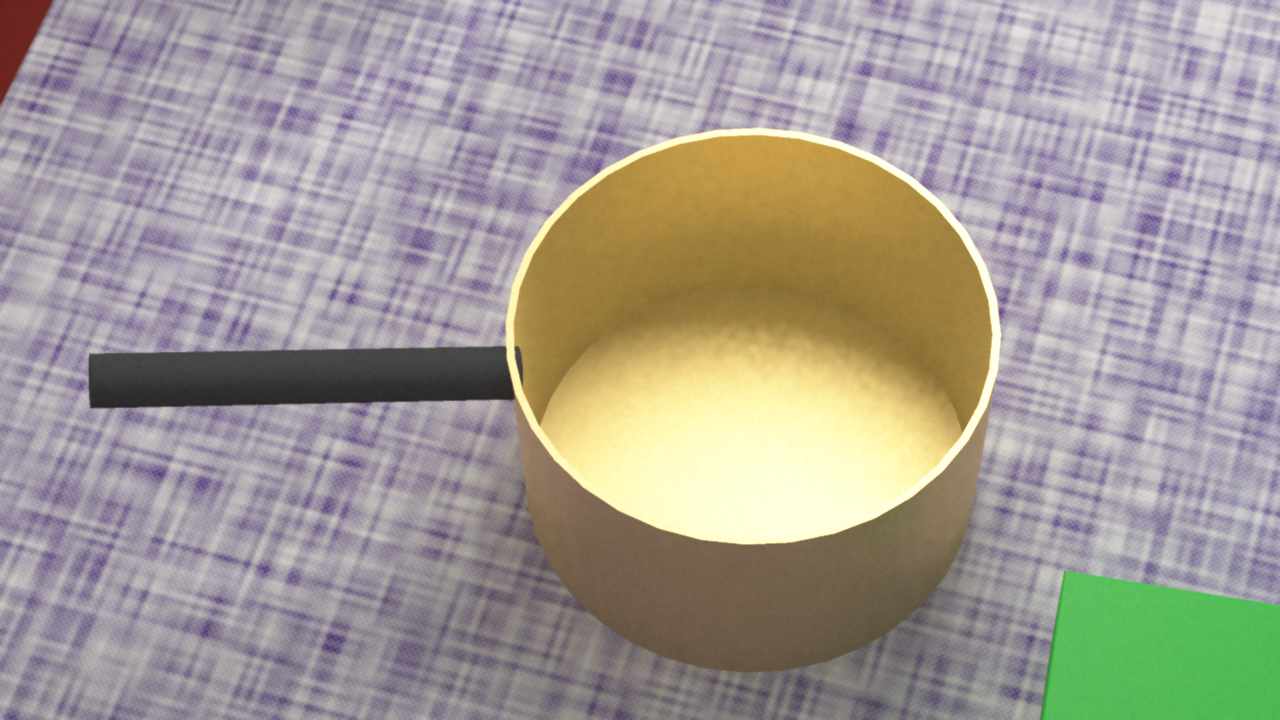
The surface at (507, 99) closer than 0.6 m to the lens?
Nope

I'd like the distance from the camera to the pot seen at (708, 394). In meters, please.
1.50 m

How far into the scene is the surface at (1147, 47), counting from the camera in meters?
1.61 m

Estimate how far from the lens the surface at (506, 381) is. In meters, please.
1.38 m

